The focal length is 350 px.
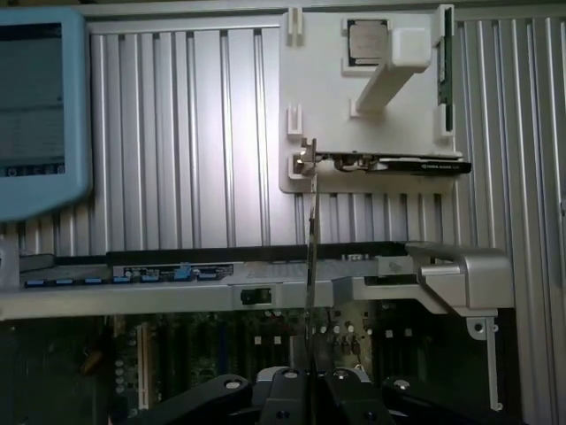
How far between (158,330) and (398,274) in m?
0.26

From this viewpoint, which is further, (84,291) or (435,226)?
(435,226)

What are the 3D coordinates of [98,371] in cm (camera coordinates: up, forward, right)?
(-15.6, 34.8, -18.6)

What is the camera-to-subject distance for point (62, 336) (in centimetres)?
29.6

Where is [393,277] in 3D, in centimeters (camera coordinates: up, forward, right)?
(-4.2, 24.2, 7.8)

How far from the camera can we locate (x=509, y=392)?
22.3 cm

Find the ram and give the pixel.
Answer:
(312, 240)

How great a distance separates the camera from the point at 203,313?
1.230 ft

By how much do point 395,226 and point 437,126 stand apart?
0.393 feet

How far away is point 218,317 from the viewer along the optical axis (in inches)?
14.77

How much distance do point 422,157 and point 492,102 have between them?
165 mm

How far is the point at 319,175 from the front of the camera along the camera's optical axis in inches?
15.40

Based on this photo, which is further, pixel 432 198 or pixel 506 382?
pixel 432 198

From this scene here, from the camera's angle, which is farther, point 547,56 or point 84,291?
point 547,56

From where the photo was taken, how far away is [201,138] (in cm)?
40.0

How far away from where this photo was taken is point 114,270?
1.231ft

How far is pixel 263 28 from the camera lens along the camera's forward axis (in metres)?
0.41

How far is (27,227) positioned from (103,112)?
15.6 centimetres
